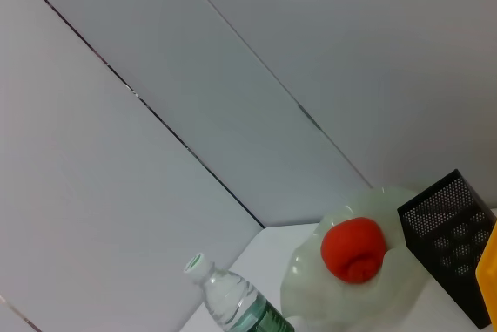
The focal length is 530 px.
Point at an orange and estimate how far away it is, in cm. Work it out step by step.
Location: (352, 247)
Opposite edges: (325, 265), (384, 238)
Apparent size = √((384 − 325)² + (265 − 238)²) = 65 px
Physical size ≈ 8.3 cm
Depth = focal length × physical size ÷ apparent size = 530 × 8.3 ÷ 65 = 67.7 cm
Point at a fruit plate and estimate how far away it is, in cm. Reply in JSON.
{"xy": [300, 293], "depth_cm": 69.1}
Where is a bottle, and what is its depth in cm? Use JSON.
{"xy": [231, 301], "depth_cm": 61.6}
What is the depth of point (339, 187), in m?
0.817
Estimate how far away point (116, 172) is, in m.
0.991
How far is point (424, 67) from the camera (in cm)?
53.5
